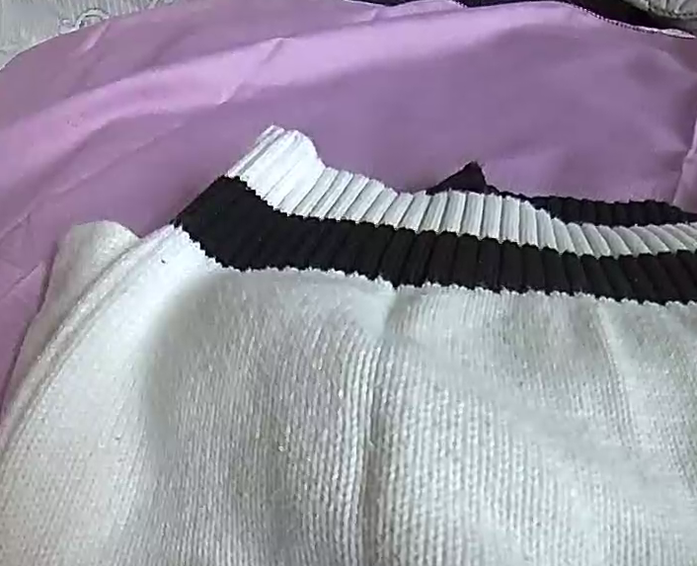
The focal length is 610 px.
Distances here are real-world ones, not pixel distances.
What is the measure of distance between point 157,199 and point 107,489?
0.483 ft

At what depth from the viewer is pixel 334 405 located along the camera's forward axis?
0.12 metres

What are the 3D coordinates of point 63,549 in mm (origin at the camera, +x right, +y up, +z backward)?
(-66, -52, -113)

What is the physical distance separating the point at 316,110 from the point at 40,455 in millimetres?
227

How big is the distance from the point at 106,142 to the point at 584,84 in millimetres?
256

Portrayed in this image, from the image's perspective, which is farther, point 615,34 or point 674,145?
point 615,34

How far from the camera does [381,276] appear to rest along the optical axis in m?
0.17

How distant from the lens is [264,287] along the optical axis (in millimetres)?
165

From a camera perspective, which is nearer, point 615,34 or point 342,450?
point 342,450

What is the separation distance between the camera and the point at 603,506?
0.10m

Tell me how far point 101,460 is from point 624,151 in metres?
0.25

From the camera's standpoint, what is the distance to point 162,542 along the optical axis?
0.11m

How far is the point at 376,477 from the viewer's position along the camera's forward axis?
0.11 m

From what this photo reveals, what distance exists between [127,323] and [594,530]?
0.429 ft

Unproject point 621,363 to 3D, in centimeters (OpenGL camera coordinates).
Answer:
(6.5, -1.8, -13.5)

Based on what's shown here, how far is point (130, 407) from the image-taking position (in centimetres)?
14.7

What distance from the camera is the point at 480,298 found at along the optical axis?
0.523 ft

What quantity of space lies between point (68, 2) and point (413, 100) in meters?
0.50

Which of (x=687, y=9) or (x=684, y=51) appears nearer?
(x=684, y=51)

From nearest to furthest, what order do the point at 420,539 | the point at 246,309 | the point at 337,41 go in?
the point at 420,539
the point at 246,309
the point at 337,41

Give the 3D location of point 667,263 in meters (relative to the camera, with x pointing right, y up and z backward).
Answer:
(0.096, 0.009, -0.168)

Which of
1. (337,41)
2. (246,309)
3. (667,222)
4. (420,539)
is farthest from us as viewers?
(337,41)

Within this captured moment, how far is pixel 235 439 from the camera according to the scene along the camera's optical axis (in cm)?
12.8
